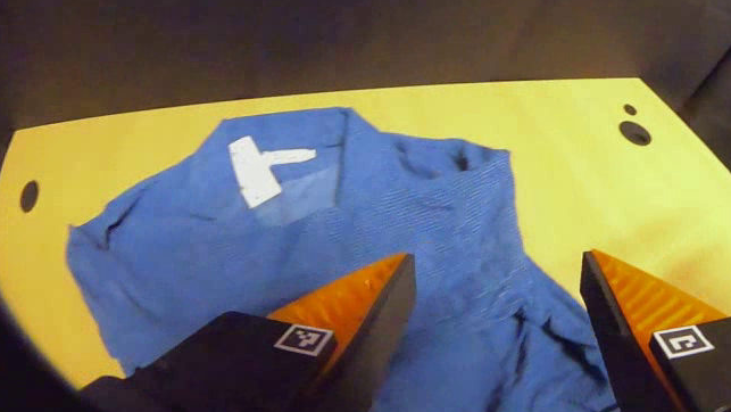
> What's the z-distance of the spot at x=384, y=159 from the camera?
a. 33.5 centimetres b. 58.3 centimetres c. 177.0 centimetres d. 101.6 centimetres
a. 33.5 centimetres
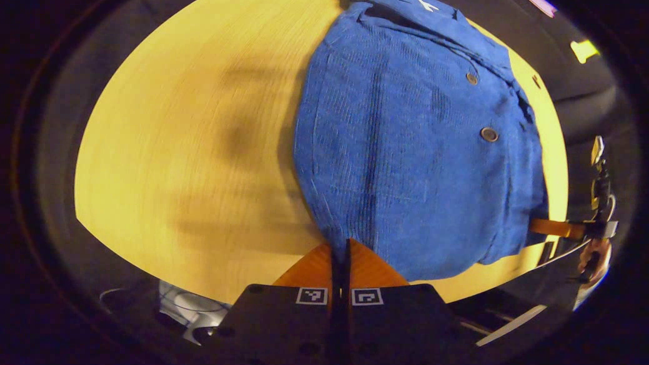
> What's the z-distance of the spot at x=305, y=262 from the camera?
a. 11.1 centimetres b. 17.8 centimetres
a. 11.1 centimetres
